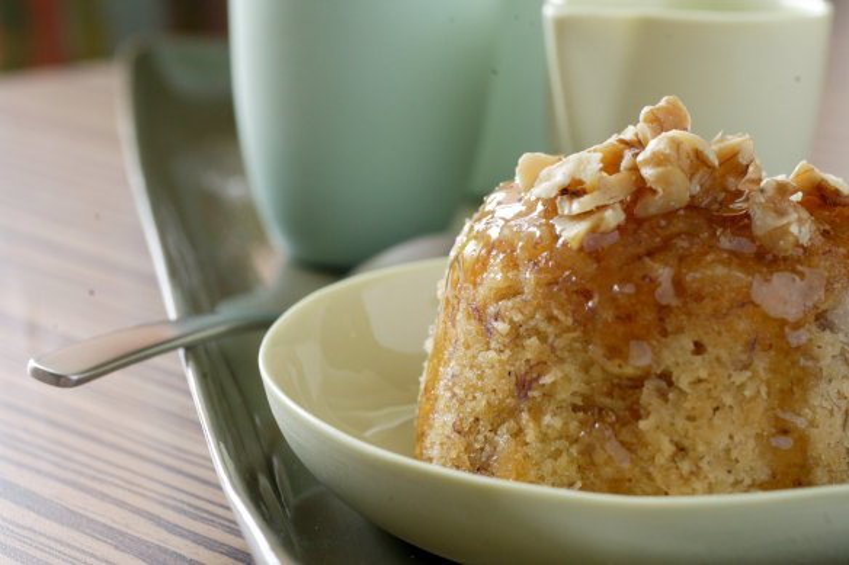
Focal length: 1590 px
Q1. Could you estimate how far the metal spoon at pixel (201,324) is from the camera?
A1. 35.7cm

